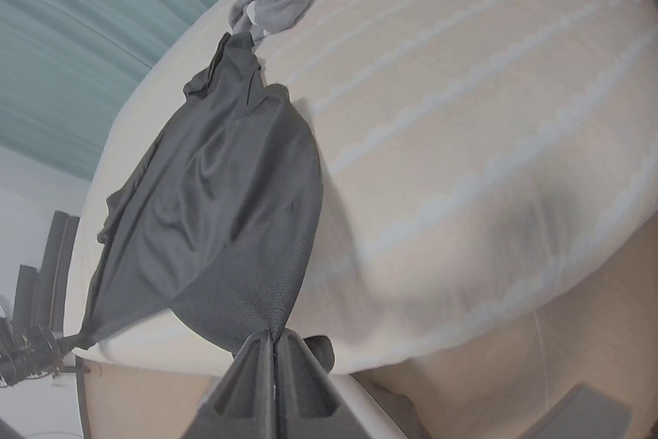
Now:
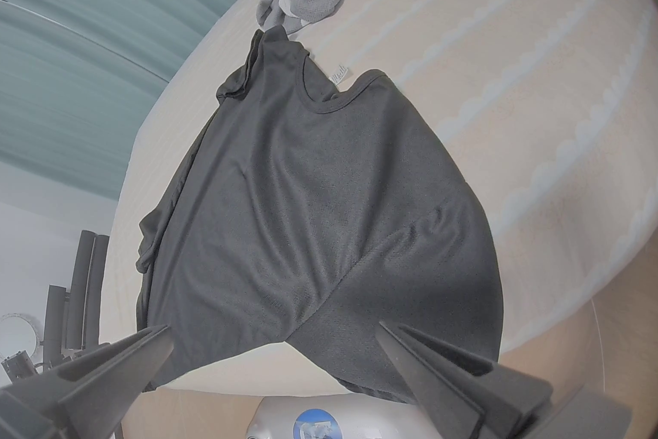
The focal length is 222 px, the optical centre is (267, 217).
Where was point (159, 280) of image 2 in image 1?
[115, 253]
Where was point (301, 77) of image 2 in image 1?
[247, 89]
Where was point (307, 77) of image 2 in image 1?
[251, 90]
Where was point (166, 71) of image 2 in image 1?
[151, 57]
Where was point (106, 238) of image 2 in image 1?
[77, 219]
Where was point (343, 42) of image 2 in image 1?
[288, 55]
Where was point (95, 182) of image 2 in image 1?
[73, 160]
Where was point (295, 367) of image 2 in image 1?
[201, 332]
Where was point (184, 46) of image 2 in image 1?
[174, 34]
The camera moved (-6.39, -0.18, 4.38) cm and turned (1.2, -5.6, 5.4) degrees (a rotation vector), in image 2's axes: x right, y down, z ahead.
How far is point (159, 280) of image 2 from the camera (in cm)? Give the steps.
Match in image 1: (115, 253)
Lens distortion: too large to triangulate
Estimated depth ≈ 38.6 cm
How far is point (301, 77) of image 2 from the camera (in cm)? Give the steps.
Match in image 1: (247, 89)
Lens distortion: too large to triangulate
Estimated depth ≈ 26.4 cm
